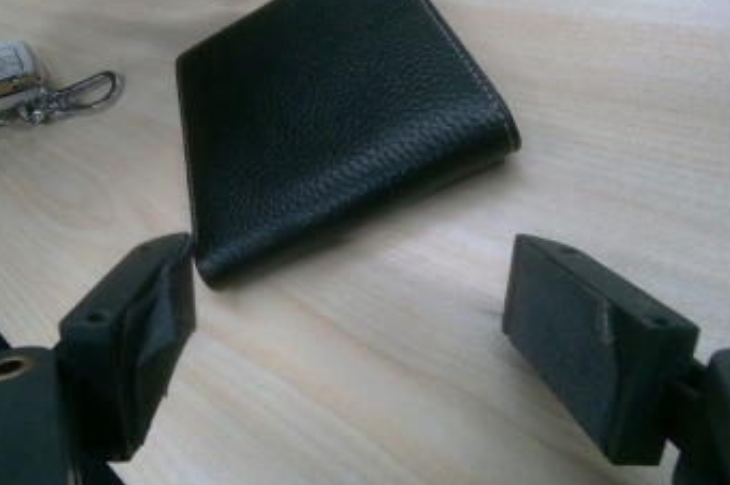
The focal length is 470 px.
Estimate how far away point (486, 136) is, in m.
0.122
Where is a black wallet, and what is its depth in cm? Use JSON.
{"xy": [346, 112], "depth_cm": 14.3}
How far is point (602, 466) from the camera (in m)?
0.100
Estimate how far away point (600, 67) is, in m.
0.135
